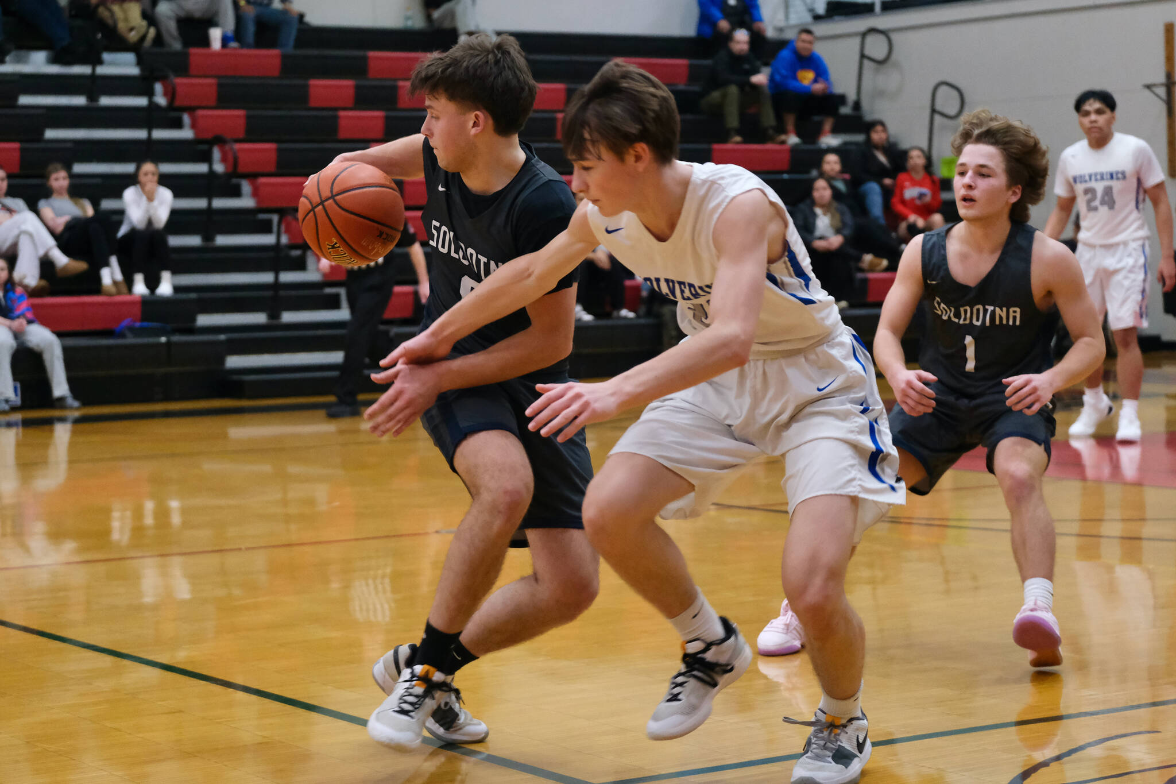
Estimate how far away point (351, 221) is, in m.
3.50
